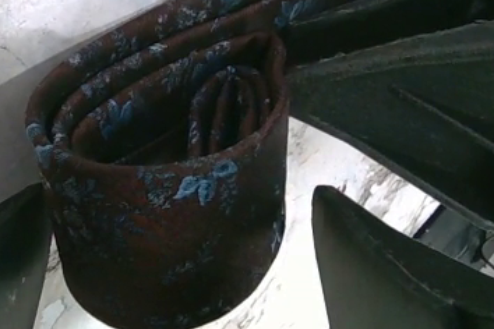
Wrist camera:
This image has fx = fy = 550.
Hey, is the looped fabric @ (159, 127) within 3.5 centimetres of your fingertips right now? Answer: Yes.
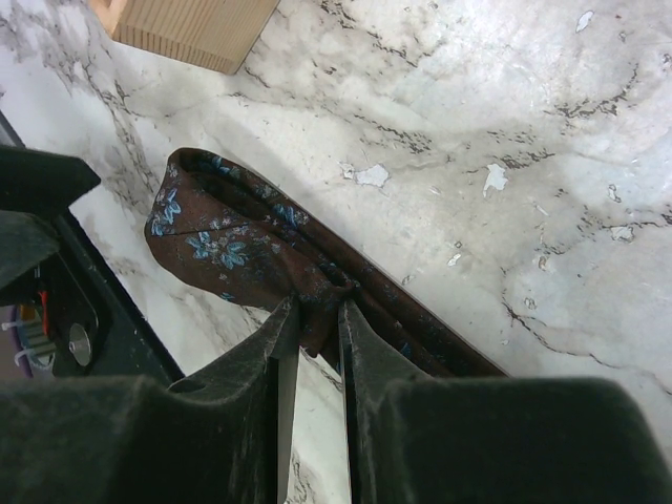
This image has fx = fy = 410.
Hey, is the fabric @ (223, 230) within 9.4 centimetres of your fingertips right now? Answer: Yes.
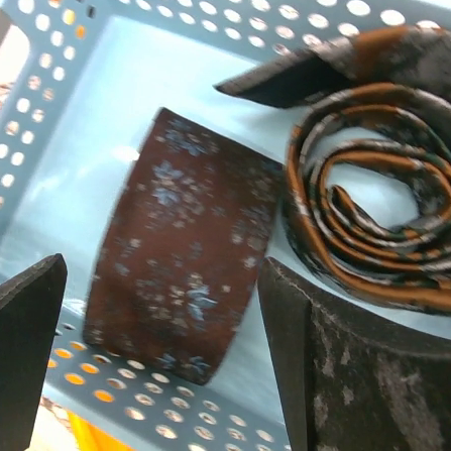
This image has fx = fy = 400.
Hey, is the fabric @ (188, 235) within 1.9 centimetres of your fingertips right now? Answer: No.
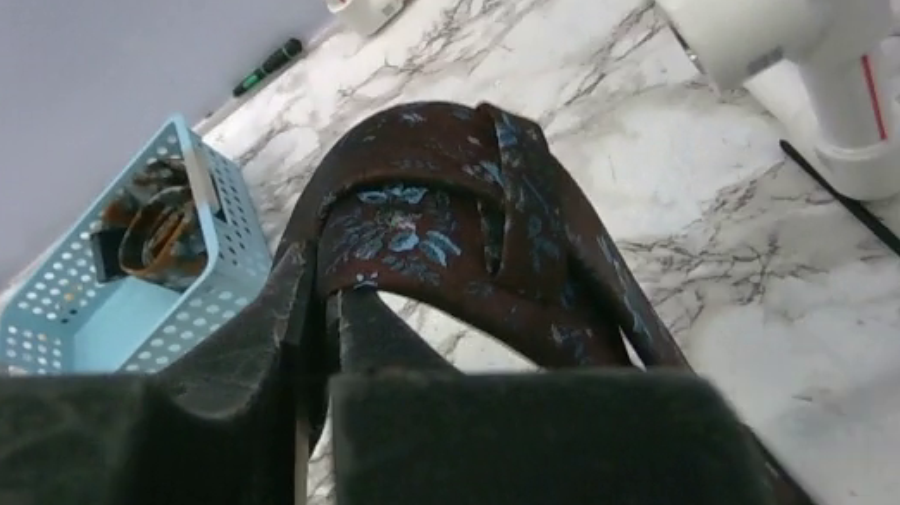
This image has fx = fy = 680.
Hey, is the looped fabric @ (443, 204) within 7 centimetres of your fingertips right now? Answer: Yes.
